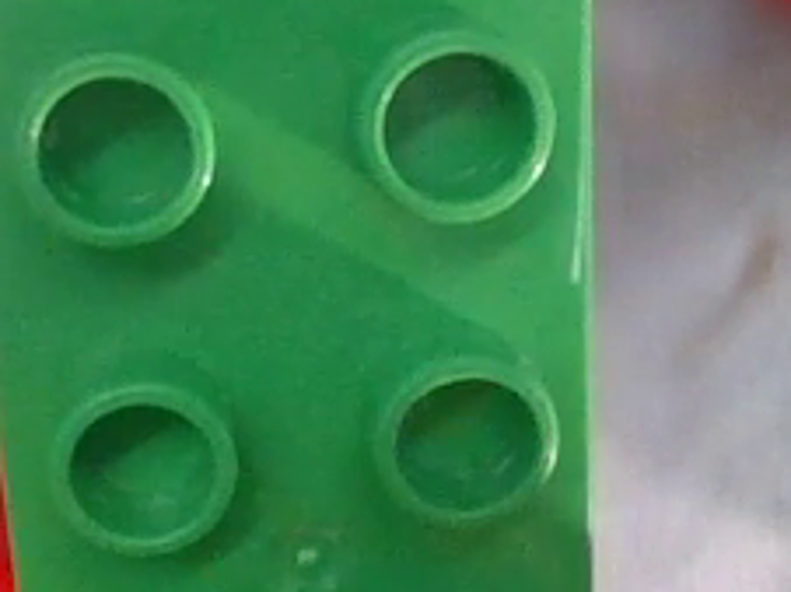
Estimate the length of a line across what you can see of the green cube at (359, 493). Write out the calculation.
Real span: about 3.2 cm
Opposite edges: (7, 503), (585, 487)
Apparent span = sqrt((585 - 7)^2 + (503 - 487)^2) = 578 px
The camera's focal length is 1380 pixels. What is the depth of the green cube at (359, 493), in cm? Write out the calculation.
Distance = focal length * real span / apparent span = 1380 * 3.2 / 578 = 7.6 cm
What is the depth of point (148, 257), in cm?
7.2
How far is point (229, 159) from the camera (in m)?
0.071
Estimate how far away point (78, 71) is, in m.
0.068
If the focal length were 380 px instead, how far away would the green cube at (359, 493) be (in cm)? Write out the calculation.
Distance = focal length * real span / apparent span = 380 * 3.2 / 578 = 2.1 cm
